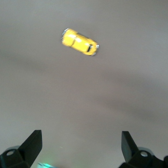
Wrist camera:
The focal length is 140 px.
Check if the car at pixel (80, 42) is closer to camera than the spot at pixel (64, 133). (yes/no)
Answer: Yes
Check if the spot at pixel (13, 155) is closer to camera than the spot at pixel (150, 32). (yes/no)
Answer: Yes
Check if the spot at pixel (32, 147) is closer to camera than the spot at pixel (106, 92). (yes/no)
Answer: Yes
Camera distance of the spot at pixel (124, 14)? No need to be exact.
Answer: About 0.39 metres
how far away is the spot at pixel (82, 62) from the camera in this shot
No need to be exact.
Answer: About 0.45 metres
Estimate the real-world distance between the spot at pixel (82, 62) and the car at pixel (80, 42). No need to be exact.
Answer: About 0.07 metres
Quick check: how far is the spot at pixel (13, 155) from the spot at pixel (106, 92)? No need to be exact.
Answer: About 0.39 metres
